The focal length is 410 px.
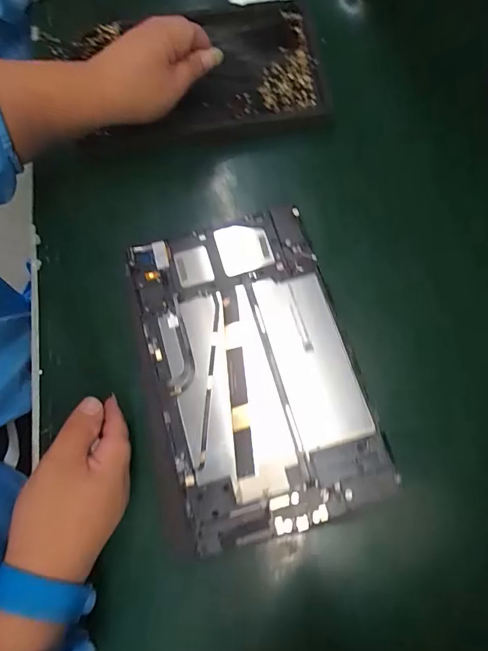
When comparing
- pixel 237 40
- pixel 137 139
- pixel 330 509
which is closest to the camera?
pixel 330 509

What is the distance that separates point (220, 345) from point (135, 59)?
0.24 meters

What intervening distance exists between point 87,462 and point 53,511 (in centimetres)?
3.3

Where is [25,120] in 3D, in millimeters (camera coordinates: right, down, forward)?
(-190, -179, 357)

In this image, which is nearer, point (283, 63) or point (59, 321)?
point (59, 321)

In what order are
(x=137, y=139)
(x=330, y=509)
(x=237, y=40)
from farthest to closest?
(x=237, y=40), (x=137, y=139), (x=330, y=509)

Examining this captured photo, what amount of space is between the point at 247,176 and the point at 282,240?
0.406 feet

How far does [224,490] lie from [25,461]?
0.530ft

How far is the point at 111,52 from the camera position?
12.73 inches

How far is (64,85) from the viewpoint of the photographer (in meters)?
0.34

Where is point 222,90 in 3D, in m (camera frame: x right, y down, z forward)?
(-0.021, -0.230, 0.400)

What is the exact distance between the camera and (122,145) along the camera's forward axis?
0.38 m

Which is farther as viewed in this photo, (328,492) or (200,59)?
(200,59)

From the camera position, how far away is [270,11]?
0.44m

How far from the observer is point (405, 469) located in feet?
1.60

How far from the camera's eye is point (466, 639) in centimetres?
40.6

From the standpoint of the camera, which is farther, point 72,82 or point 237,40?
point 237,40

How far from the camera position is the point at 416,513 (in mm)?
471

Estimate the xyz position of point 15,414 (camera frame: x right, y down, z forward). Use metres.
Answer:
(-0.179, 0.070, 0.322)

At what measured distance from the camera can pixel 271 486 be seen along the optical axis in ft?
0.95

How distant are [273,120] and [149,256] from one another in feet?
0.59

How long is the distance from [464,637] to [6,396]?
1.584 ft

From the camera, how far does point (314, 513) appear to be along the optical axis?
0.923 ft
